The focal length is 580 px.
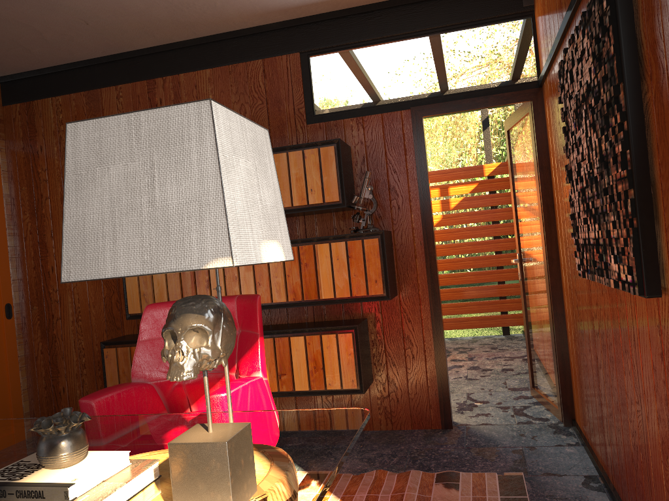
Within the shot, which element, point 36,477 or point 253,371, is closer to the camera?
point 36,477

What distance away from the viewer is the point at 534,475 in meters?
2.66

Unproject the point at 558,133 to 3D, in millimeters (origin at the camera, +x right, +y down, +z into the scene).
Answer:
(1113, -581, 2873)

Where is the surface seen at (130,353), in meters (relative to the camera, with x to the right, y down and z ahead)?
(-1.26, 0.64, 3.58)

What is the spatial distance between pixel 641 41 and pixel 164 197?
1274 millimetres

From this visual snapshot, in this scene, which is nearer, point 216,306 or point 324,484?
point 216,306

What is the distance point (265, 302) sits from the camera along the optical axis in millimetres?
3354

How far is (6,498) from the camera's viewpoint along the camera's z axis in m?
1.14

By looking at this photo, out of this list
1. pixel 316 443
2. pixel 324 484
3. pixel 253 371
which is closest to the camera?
pixel 324 484

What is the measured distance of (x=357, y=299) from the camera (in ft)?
10.7

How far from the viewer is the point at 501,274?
6473 millimetres

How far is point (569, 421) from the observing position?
3.27m

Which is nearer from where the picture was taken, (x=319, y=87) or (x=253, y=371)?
(x=253, y=371)

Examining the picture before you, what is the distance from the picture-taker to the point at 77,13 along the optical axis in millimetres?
3238

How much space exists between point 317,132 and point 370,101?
376 mm

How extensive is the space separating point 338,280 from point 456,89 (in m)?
1.33

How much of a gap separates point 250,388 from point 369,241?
128 centimetres

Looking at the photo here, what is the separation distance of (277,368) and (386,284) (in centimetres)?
81

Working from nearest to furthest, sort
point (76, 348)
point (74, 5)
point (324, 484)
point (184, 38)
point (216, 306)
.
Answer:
point (216, 306), point (324, 484), point (74, 5), point (184, 38), point (76, 348)

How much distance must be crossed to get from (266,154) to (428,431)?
2.68m

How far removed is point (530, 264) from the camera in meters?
3.72

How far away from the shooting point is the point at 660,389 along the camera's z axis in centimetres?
161

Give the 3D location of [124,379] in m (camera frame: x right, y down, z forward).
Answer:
(-1.30, 0.80, 3.57)
